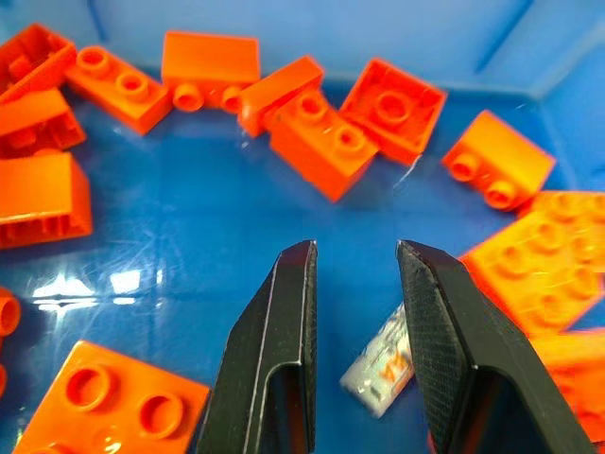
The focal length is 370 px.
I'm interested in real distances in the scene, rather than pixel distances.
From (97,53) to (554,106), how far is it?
0.190 metres

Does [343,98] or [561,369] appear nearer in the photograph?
[561,369]

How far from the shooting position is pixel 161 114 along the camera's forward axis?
0.136 meters

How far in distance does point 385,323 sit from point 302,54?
0.110m

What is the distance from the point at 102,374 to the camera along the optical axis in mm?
83

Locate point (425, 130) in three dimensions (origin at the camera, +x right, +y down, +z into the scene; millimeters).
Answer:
(49, -37, 141)

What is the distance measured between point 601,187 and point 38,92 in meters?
0.210

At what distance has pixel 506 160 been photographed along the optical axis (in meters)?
0.138

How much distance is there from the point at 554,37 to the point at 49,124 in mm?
191

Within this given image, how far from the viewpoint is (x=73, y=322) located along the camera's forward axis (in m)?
0.105

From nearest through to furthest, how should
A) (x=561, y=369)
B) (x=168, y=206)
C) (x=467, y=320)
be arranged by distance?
(x=467, y=320) < (x=561, y=369) < (x=168, y=206)

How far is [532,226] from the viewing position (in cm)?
12.0

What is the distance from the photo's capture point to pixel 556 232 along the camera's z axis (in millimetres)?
118

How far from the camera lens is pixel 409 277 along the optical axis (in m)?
0.089

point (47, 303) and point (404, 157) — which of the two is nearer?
point (47, 303)

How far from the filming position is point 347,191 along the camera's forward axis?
0.137 meters

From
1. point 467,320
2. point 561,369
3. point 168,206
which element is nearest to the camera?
point 467,320

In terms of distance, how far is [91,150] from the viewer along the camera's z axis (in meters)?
0.128

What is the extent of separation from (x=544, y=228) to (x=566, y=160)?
0.202 feet

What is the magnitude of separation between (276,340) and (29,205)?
3.26 inches

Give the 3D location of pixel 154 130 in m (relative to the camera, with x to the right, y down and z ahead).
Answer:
(-0.052, -0.035, 0.135)

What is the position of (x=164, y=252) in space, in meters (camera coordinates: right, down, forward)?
(-0.042, 0.008, 0.118)

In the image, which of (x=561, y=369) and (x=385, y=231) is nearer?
(x=561, y=369)
